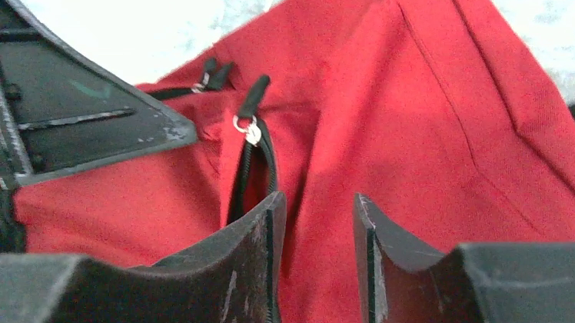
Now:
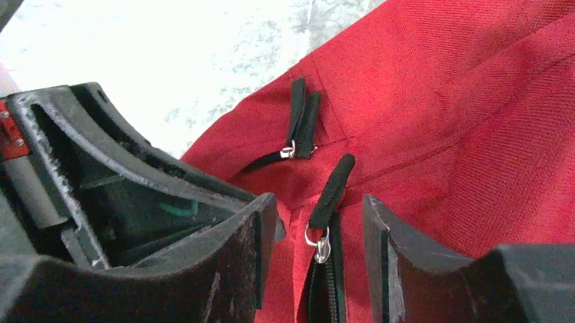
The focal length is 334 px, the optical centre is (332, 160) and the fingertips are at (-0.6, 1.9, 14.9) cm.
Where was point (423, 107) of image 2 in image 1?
[313, 67]
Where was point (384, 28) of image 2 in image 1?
[283, 18]
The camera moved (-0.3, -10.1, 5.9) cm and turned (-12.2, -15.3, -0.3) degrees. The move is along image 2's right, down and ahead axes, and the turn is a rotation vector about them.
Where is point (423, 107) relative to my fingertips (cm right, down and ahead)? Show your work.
Match in image 1: (313, 67)
Lens distortion: small
Corrected for the turn = (313, 67) rotated by (12.2, 15.3, 0.3) degrees = (407, -19)
Shift in y = -19 - 107 = -126 px
Pixels from centre = -19 - 160 = -179 px
Depth = (focal length * move down - pixels from centre * move ahead) / shift = (334 * (-10.1) - (-179) * 5.9) / (-126) = (-3373.4 - (-1056.1)) / (-126) = -2317.3 / (-126) = 18.4 cm
Right of the camera = (x - centre x) * depth / focal length = (423 - 332) * 18.4 / 334 = 5.0 cm
Down from the camera = (y - centre y) * depth / focal length = (107 - 160) * 18.4 / 334 = -2.9 cm
From the fingertips = (right, down, depth) - fingertips = (5.0, -2.9, 18.4) - (-0.6, 1.9, 14.9) = (5.6, -4.8, 3.5) cm
Would the fingertips close on that exact spot? no
